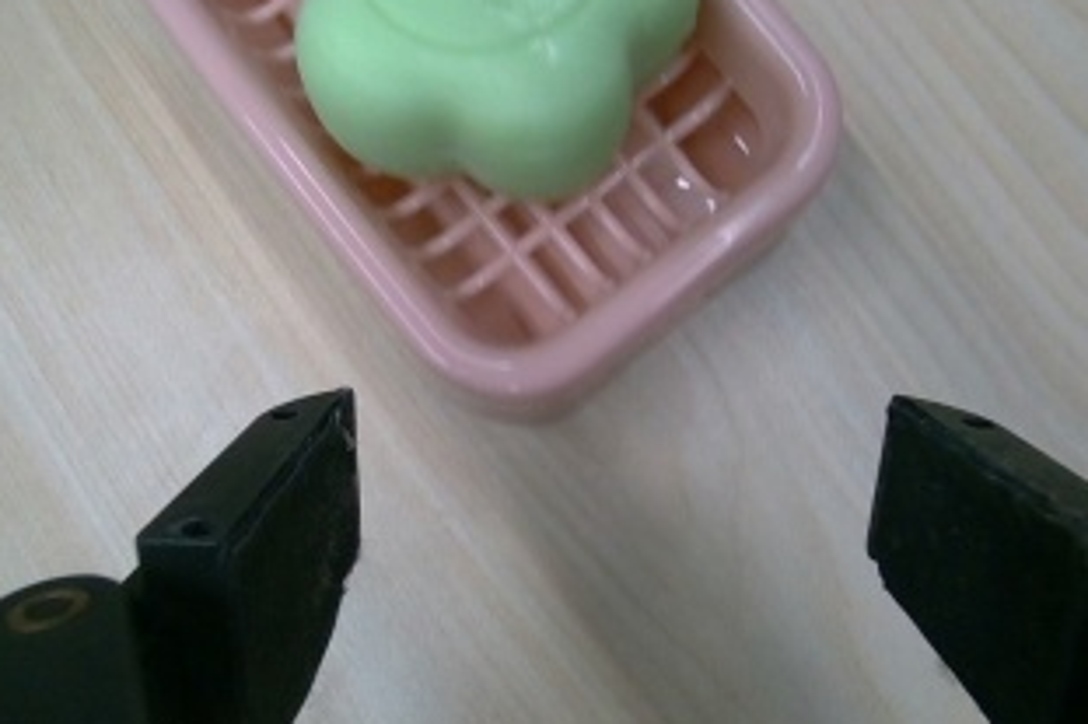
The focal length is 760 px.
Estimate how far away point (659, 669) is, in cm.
14.8
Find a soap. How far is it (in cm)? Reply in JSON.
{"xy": [502, 57], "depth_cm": 10.8}
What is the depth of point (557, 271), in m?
0.145
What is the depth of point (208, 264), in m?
0.158
